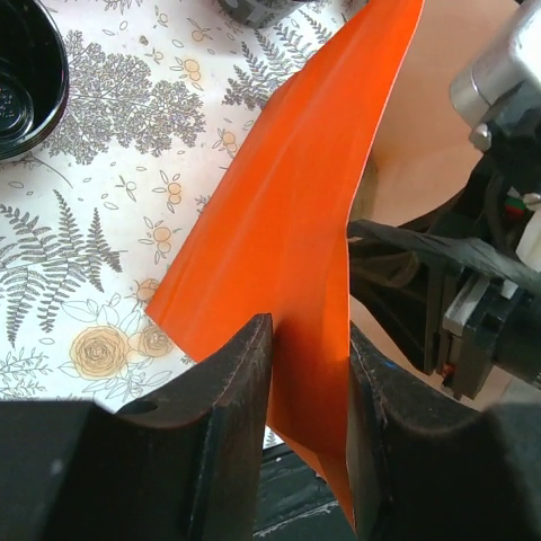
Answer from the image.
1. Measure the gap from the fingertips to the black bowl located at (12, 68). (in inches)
around 10.1 inches
